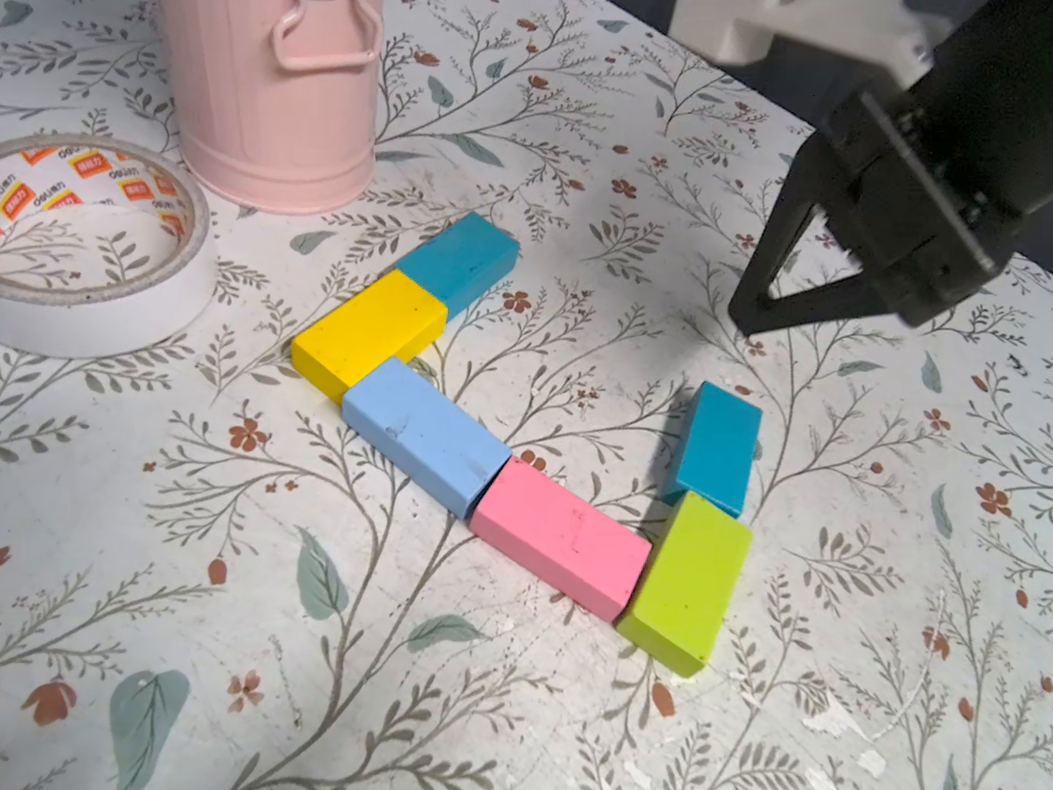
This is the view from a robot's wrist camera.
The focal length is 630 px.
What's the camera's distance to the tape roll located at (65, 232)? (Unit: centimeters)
The depth is 25.8 centimeters.

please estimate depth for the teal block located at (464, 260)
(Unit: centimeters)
It's roughly 28.8 centimeters from the lens.

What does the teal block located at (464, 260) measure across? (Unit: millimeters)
Approximately 33 millimeters.

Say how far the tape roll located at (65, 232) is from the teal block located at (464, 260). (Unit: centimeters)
Roughly 16.5 centimeters.

